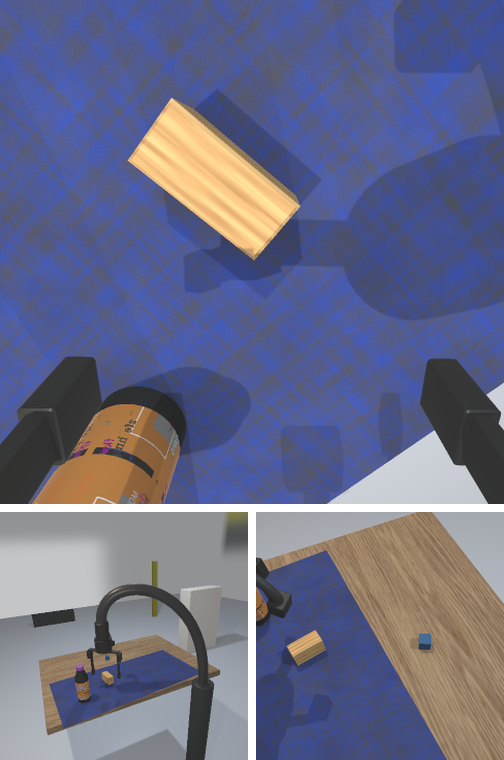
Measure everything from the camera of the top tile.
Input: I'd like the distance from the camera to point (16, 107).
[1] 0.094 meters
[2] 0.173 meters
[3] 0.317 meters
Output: 2
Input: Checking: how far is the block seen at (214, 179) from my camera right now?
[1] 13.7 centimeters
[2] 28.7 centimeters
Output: 1
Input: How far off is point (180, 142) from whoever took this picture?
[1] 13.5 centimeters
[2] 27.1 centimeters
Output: 1
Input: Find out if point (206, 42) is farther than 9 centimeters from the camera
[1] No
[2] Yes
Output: 2
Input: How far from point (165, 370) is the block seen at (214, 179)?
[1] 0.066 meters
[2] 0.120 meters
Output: 2
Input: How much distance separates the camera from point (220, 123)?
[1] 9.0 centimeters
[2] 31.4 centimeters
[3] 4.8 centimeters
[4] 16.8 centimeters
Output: 4
